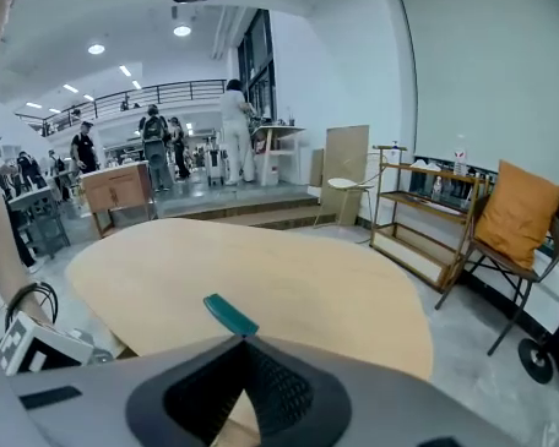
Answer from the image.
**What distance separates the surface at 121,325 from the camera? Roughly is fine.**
Roughly 9 inches.

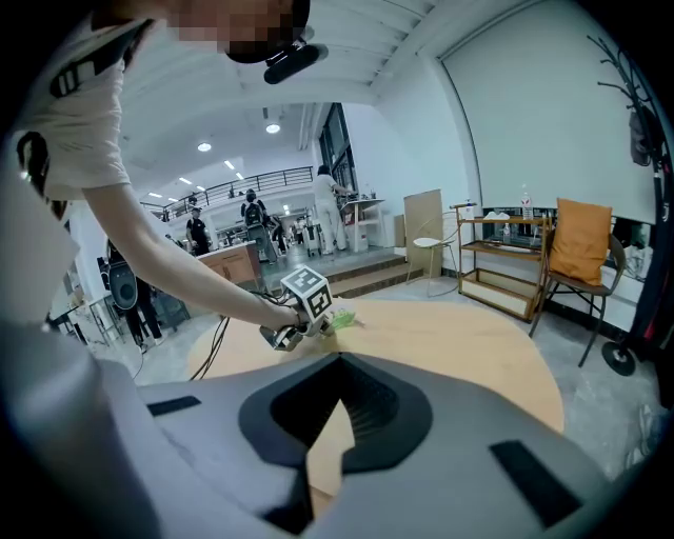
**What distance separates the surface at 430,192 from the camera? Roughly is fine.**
Roughly 62 inches.

